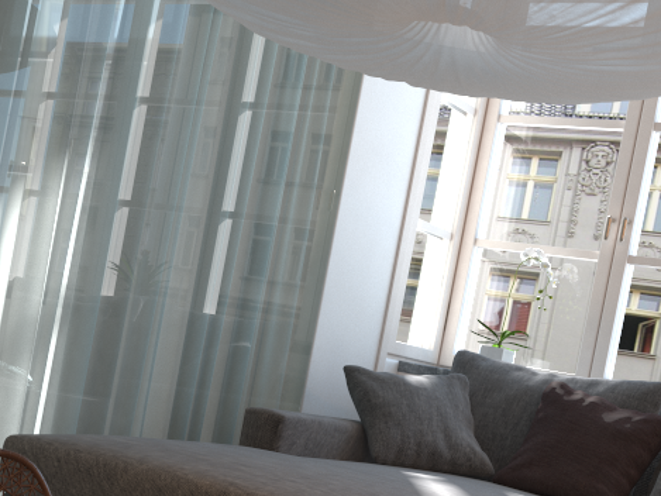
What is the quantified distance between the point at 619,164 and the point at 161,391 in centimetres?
219

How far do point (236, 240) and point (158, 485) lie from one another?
143 cm

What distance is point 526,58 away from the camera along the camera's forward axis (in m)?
2.81

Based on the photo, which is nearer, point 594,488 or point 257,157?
point 594,488

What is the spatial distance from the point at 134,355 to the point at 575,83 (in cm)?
161

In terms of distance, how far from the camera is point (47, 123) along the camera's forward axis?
11.3 ft

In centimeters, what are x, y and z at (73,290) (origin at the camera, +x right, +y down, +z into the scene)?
(-72, 12, 356)

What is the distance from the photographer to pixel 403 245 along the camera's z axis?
4.99 meters

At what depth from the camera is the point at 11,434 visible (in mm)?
3409

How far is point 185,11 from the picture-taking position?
385cm

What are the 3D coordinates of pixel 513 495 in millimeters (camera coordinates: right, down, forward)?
(567, 760, 3781)

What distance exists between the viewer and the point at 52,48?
3436 mm

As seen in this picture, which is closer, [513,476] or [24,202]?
[24,202]

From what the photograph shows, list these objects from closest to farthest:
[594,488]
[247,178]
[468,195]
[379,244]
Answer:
[594,488], [247,178], [379,244], [468,195]

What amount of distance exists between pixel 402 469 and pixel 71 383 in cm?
108

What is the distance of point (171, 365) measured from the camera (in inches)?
155

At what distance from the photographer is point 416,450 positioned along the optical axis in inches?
162

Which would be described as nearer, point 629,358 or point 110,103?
point 110,103

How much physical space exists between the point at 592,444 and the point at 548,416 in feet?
0.70

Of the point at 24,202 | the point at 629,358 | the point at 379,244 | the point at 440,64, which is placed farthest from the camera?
the point at 629,358

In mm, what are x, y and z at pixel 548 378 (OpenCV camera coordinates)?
(781, 462, 4420)

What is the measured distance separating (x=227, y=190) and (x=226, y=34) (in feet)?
1.57

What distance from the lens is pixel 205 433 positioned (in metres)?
4.09
